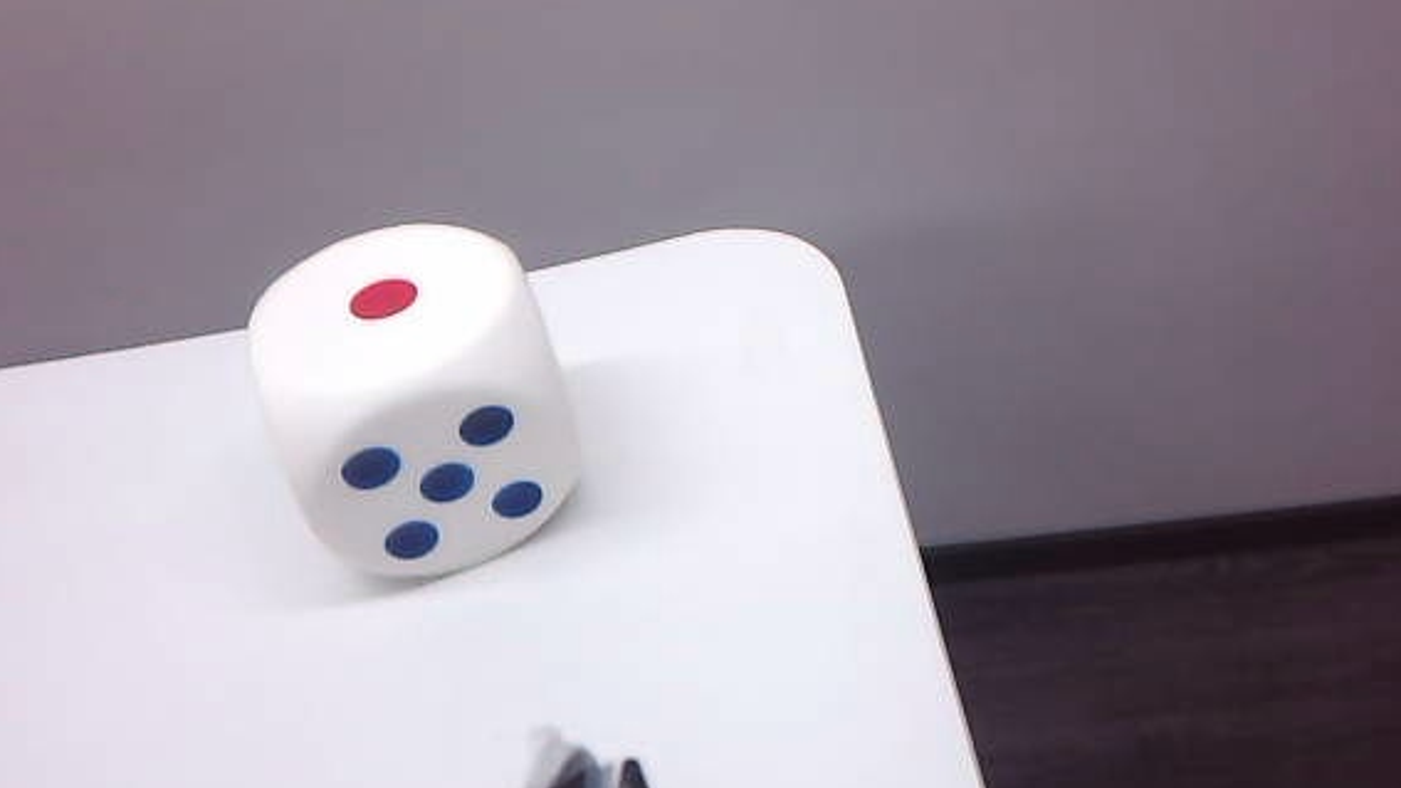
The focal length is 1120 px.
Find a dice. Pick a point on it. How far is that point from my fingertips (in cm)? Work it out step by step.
Where the fingertips would meet: pixel (608, 779), depth ≈ 9.6 cm
Dice: pixel (411, 384), depth ≈ 31.0 cm
Forward = object depth − fingertip depth = 31.0 − 9.6 = 21.4 cm
Right of the fingertips ≈ -7.4 cm
Down from the fingertips ≈ -2.6 cm
Distance = √(forward² + right² + down²) = √(21.4² + (-7.4)² + (-2.6)²) = 22.8 cm
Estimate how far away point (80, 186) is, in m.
0.799
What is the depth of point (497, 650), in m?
0.331
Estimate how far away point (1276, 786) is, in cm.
94.9
